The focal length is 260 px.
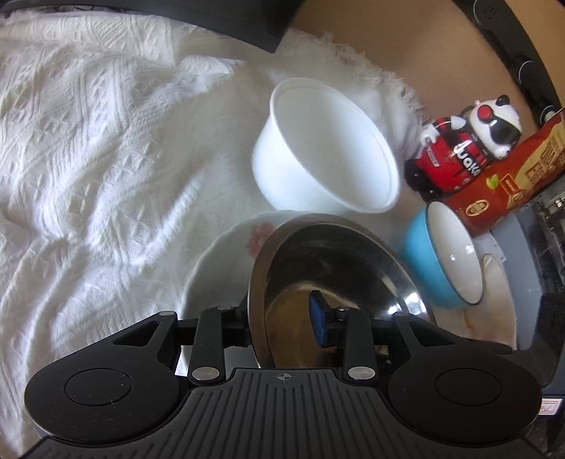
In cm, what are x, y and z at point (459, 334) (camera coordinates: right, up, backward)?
(26.8, -15.8, -31.3)

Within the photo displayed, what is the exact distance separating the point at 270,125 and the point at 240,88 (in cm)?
9.0

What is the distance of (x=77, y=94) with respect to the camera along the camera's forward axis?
5.86 inches

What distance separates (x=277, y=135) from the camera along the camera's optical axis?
0.586ft

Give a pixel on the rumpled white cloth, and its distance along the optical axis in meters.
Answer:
[99,159], 0.145 meters

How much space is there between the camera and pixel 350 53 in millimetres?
310

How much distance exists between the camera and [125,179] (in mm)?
154

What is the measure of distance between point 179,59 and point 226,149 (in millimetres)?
111

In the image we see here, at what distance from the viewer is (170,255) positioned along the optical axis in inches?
6.52

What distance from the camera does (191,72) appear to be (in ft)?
0.698

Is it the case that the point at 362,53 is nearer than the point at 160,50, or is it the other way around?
the point at 160,50

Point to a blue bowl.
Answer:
[445, 258]

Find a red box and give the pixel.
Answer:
[512,177]

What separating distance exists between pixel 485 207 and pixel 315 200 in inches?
15.30

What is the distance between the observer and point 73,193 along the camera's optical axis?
0.137 meters

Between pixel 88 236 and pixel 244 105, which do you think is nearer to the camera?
pixel 88 236

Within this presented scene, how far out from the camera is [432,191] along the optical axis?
418 millimetres

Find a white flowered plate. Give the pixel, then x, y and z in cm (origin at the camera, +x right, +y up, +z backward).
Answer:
(226,261), at (-3.5, -1.9, -15.6)

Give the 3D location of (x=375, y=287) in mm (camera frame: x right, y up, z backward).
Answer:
(72, -44, -193)

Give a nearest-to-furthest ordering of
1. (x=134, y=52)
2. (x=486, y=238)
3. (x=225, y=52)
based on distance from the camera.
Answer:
(x=134, y=52)
(x=225, y=52)
(x=486, y=238)

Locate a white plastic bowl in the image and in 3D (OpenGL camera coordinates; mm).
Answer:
[325,148], at (44, 87, -268)

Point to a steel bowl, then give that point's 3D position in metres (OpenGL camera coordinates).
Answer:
(339, 268), at (0.040, -0.027, -0.186)

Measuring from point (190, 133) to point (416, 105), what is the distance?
1.253ft
